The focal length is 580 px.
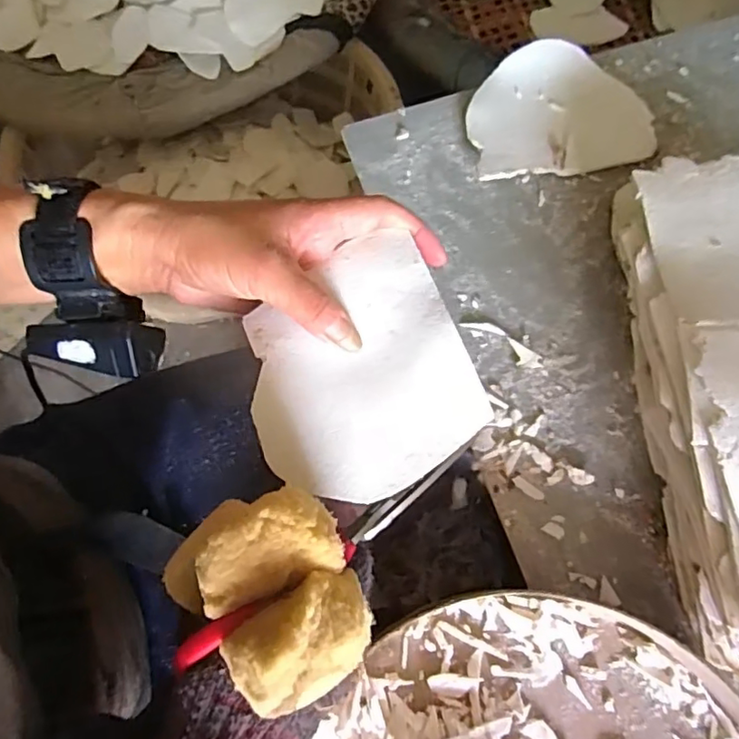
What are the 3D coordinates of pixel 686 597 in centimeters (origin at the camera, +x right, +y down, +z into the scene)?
(19.9, 14.5, 37.7)

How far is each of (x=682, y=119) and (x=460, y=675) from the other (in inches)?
19.18

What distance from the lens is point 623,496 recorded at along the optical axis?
16.47 inches

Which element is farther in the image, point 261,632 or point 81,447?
point 81,447

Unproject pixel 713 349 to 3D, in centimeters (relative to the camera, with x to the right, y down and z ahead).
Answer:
(20.4, -1.1, 36.3)

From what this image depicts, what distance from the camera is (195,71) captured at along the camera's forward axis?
88.4cm

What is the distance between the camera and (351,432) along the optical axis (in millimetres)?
288

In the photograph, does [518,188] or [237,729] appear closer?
[237,729]

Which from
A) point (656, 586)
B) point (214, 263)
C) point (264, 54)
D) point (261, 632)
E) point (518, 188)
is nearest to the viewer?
point (261, 632)

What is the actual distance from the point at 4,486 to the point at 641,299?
1.450 feet

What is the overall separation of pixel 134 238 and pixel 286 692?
0.695ft

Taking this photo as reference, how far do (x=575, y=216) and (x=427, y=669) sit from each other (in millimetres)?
363

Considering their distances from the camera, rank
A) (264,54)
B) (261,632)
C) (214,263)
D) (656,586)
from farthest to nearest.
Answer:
(264,54) > (656,586) > (214,263) > (261,632)

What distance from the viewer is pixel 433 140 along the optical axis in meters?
0.514

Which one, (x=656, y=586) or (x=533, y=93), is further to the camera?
(x=533, y=93)

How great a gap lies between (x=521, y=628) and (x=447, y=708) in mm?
68

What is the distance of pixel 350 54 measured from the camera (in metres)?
0.932

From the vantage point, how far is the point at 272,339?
0.983 feet

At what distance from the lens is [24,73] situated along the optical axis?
0.898 metres

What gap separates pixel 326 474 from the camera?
0.919ft

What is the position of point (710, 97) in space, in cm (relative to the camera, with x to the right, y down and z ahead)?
(29.6, -23.7, 53.8)

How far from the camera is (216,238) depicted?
0.272 meters
